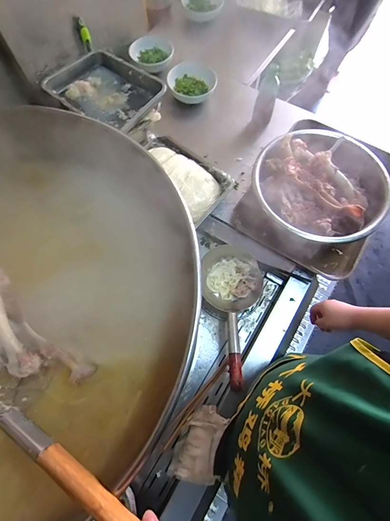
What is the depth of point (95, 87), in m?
0.880
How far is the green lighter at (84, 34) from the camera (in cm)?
94.8
